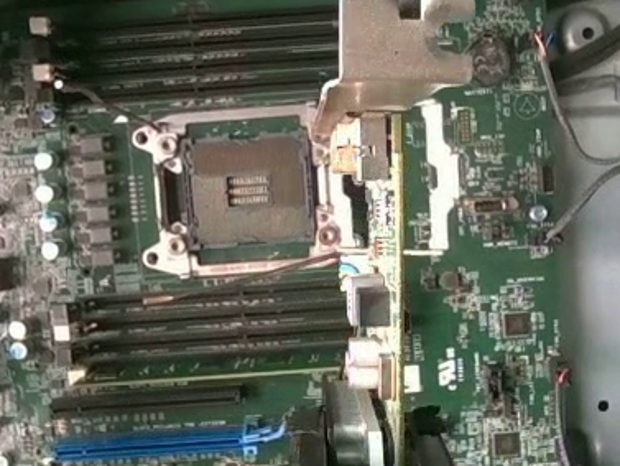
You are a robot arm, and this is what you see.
- the green board at (x=20, y=244) rearward offset from the surface at (x=377, y=392): 0.156 m
- the gpu at (x=385, y=55) camera distance: 0.117 m
- depth of the surface at (x=497, y=12): 0.295 m
- measured depth of the surface at (x=91, y=432): 0.312 m
